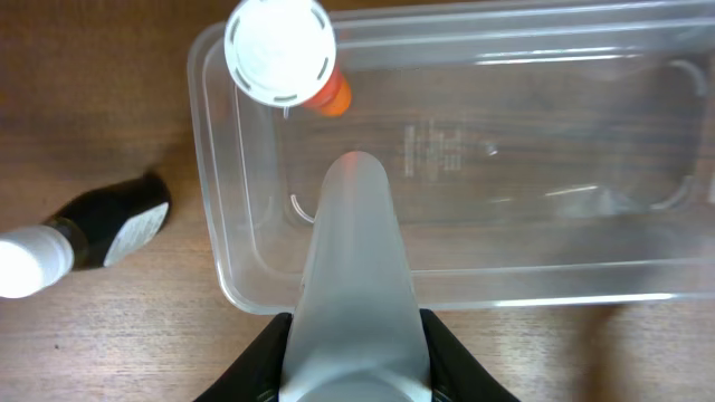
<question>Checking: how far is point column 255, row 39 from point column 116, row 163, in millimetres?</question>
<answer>213 millimeters</answer>
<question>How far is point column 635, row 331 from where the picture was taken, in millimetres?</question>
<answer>286 millimeters</answer>
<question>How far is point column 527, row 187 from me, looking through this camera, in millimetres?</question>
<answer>260 millimeters</answer>
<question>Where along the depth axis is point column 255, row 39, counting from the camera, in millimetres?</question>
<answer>108 millimeters</answer>
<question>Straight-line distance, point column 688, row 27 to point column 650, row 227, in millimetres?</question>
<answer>136 millimeters</answer>
